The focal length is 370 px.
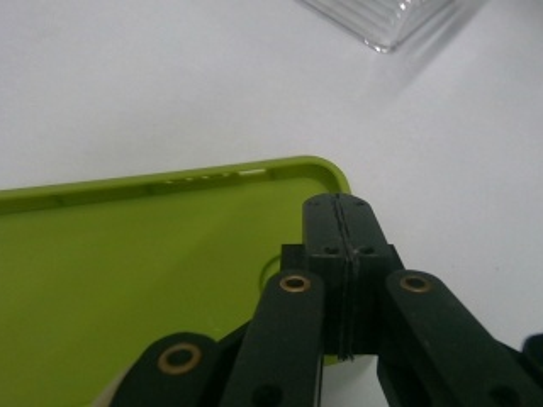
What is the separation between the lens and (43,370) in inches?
4.54

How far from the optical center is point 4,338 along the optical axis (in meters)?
0.12

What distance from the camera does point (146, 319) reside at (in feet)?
0.41

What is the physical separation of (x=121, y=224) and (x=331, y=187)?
3.24 inches

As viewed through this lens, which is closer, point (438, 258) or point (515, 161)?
point (438, 258)

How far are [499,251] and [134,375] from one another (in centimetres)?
14.8

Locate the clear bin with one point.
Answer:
(377,21)

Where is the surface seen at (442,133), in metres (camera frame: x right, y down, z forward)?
(0.085, -0.035, 0.177)

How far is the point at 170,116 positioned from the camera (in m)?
0.17

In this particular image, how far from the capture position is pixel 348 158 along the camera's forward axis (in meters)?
0.17

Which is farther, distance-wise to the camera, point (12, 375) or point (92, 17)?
point (92, 17)

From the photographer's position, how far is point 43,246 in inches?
5.28

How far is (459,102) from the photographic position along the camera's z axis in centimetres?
18.9

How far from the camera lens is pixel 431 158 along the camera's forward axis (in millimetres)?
169

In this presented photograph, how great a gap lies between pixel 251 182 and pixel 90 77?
9.4 cm

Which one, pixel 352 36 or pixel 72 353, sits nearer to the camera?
pixel 72 353

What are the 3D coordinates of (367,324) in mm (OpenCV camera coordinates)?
(21, 26, 77)
